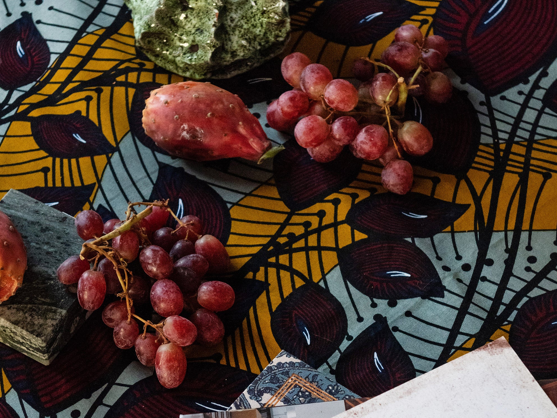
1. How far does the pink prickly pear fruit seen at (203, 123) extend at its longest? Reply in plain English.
From one end to the other, the pink prickly pear fruit seen at (203, 123) is roughly 8.2 centimeters.
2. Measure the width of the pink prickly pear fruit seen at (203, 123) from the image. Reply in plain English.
The pink prickly pear fruit seen at (203, 123) is approximately 4.8 centimeters in width.
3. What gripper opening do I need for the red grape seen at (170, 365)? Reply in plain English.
Measured across, the red grape seen at (170, 365) comes to 1.8 centimeters.
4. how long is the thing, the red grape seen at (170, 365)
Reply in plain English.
Based on the photo, the length of the red grape seen at (170, 365) is estimated at 2.6 centimeters.
